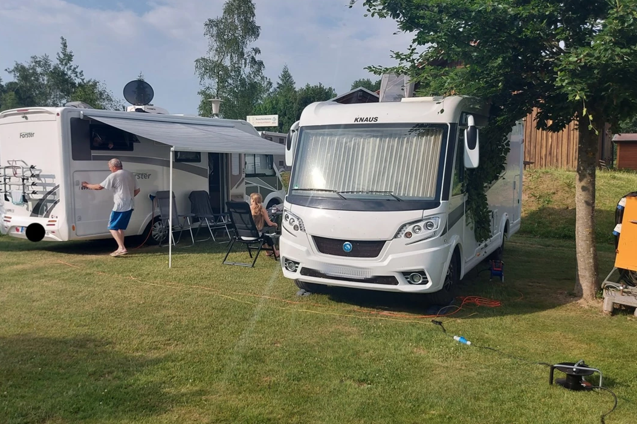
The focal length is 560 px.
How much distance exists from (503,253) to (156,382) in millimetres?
7452

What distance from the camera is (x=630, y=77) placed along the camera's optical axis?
585 centimetres

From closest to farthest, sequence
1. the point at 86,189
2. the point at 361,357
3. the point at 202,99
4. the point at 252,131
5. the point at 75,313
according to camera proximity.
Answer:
the point at 361,357, the point at 75,313, the point at 86,189, the point at 252,131, the point at 202,99

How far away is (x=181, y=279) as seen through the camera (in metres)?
8.02

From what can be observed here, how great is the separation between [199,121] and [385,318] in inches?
295

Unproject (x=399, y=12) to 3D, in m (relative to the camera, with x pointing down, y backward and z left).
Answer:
(-2.42, -6.82, -0.99)

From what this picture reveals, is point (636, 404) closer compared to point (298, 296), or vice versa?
point (636, 404)

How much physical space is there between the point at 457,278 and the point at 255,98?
1174 inches

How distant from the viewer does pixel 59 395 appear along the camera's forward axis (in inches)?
158

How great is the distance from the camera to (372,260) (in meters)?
6.15

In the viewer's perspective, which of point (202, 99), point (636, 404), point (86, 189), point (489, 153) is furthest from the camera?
point (202, 99)

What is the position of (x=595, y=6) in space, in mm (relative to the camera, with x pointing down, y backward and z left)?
(-2252, -6144, -3042)

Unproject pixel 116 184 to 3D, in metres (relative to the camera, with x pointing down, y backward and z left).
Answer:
(-0.47, -9.65, 3.46)

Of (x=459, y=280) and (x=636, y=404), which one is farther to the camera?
(x=459, y=280)

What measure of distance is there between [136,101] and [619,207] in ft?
32.5

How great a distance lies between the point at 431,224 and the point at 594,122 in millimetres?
2529

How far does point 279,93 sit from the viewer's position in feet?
209

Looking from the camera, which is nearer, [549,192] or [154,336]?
[154,336]

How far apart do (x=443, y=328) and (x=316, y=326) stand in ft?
4.33

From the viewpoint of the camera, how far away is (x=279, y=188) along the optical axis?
1450 cm

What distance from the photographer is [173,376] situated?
4.42m

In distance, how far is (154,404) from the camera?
3.92 metres

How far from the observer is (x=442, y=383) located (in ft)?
14.5
